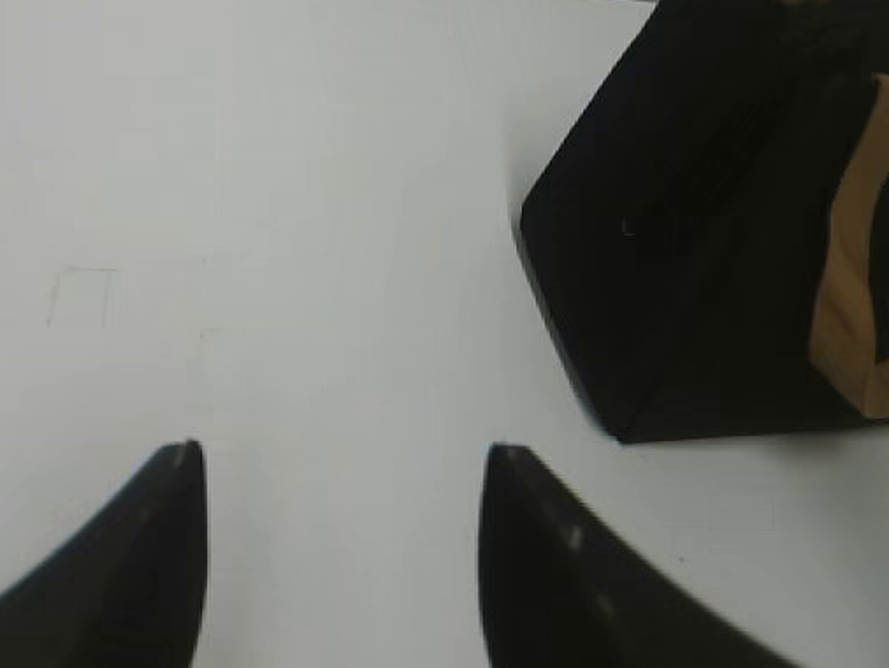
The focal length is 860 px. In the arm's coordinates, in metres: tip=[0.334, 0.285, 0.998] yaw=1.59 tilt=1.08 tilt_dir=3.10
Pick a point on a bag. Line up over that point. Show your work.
Bag: at (707, 217)
Where the gripper would land: below the picture
Gap right in the picture ~ 0.161 m
Gap up in the picture ~ 0.192 m
Picture right, in the arm's axes = (cos(yaw), sin(yaw)) = (cos(1.59), sin(1.59)) = (-0.019, 1.000)
Picture up, in the arm's axes = (-sin(yaw), cos(yaw)) = (-1.000, -0.019)
Move = gap right * picture right + gap up * picture up = 0.161 * (-0.019, 1.000) + 0.192 * (-1.000, -0.019) = (-0.195, 0.157) m
Target = tip + move = (0.334, 0.285) + (-0.195, 0.157) = (0.139, 0.442) m
Distance to move = sqrt((-0.195)**2 + 0.157**2) = 0.250 m
Already lined up (within 0.02 m)? 0.250 >= 0.02, so no
